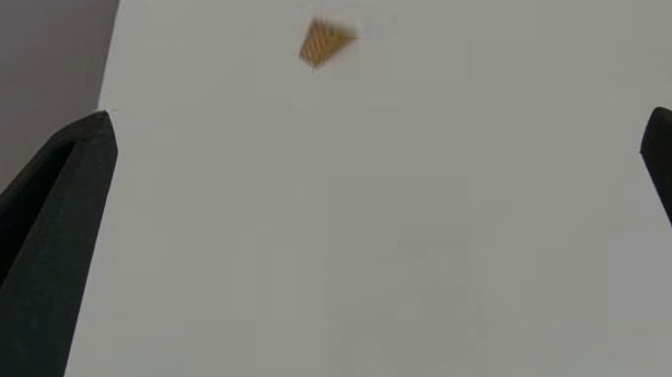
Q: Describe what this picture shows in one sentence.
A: Two dark gripper fingers reach in from the sides over a plain pale surface, with a small brownish-orange object near the top.
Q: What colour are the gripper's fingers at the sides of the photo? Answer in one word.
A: Black
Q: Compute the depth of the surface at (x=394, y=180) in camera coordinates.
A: Looks like 49.2 centimetres.
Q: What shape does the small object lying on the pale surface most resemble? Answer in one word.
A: Triangle
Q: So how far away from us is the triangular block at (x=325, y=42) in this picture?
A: The camera is 59.0 centimetres from the triangular block at (x=325, y=42).
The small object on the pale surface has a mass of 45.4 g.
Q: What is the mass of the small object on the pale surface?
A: Its mass is 45.4 g.
